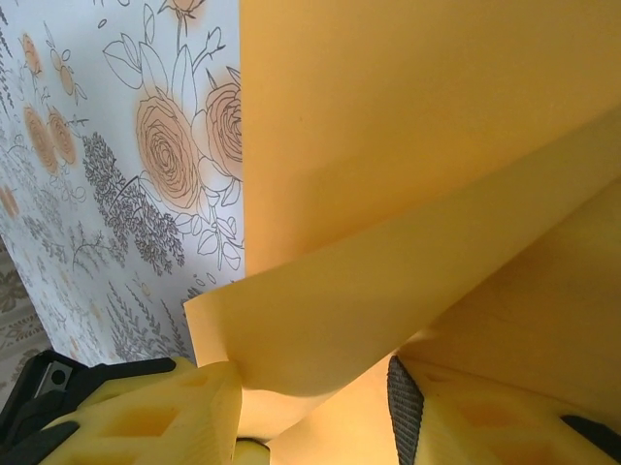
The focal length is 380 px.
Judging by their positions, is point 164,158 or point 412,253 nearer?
point 412,253

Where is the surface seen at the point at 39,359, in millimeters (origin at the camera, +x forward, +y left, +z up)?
(158, 115, -54)

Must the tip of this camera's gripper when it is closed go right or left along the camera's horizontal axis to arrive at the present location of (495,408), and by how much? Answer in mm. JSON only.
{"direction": "right", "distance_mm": 32}

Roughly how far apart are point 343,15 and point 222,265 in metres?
0.09

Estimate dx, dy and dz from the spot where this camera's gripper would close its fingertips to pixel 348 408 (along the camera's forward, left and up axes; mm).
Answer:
(18, -9, -17)

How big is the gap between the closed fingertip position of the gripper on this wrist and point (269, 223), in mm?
42

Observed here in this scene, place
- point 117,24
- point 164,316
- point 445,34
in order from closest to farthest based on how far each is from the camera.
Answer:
point 445,34 < point 117,24 < point 164,316

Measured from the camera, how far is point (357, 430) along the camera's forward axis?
113mm

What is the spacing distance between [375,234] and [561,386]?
0.140 ft

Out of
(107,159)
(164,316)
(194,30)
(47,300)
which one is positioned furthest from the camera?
(47,300)

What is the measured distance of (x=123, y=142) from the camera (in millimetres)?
149

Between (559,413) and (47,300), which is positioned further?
(47,300)

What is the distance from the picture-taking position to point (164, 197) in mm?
142

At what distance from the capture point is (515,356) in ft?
0.23

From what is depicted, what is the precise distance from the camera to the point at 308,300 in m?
0.08

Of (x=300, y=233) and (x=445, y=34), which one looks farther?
(x=300, y=233)

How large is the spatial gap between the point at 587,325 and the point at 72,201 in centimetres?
25.2

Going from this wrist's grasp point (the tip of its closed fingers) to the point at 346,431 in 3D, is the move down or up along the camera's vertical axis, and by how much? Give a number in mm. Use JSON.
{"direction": "down", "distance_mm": 26}

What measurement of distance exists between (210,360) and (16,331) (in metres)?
0.66

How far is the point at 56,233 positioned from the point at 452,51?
0.31 metres

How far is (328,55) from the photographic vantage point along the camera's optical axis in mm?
74

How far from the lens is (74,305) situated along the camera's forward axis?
13.14 inches

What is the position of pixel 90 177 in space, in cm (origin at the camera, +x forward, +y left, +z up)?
(18.8, 11.1, 2.7)

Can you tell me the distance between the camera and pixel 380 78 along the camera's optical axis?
6.9cm

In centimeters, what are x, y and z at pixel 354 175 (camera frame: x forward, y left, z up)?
(8.0, -0.9, 1.2)

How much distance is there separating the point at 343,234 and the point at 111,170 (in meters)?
0.13

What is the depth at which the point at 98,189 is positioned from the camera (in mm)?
186
